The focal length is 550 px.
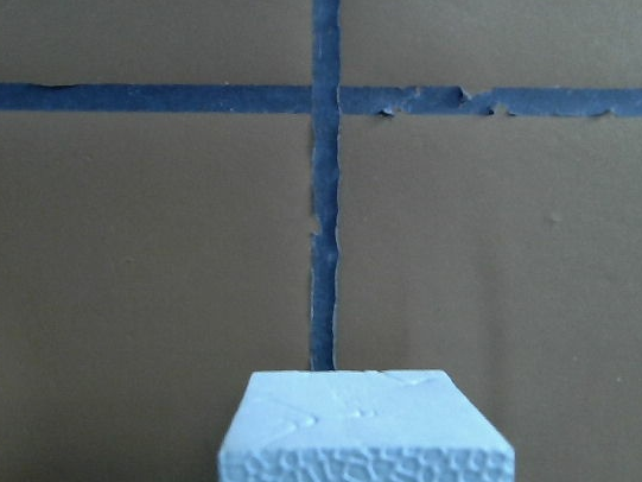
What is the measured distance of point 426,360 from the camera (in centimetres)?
19.6

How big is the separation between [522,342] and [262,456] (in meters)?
0.116

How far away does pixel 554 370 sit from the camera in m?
0.197

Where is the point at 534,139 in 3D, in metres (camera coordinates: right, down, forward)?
(0.075, -0.036, 0.193)

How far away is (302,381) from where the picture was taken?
158 millimetres

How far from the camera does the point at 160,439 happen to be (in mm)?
197

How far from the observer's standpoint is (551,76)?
192 mm

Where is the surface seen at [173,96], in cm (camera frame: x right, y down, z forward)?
(-5.2, -5.1, 19.1)

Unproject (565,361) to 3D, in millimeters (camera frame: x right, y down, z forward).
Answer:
(86, 42, 197)

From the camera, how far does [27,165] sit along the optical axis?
191 millimetres

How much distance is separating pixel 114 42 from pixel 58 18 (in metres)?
0.022

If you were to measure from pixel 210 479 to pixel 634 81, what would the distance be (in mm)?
205

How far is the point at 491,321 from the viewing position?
0.643 ft

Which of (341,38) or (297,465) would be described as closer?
(297,465)

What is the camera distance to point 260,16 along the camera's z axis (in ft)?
0.623

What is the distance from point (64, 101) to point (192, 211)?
6.0 cm

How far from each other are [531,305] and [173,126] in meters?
0.141

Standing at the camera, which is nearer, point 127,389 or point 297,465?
point 297,465

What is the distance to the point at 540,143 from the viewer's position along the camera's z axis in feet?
0.633

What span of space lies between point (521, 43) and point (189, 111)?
0.390 feet

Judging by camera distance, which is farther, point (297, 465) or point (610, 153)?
point (610, 153)
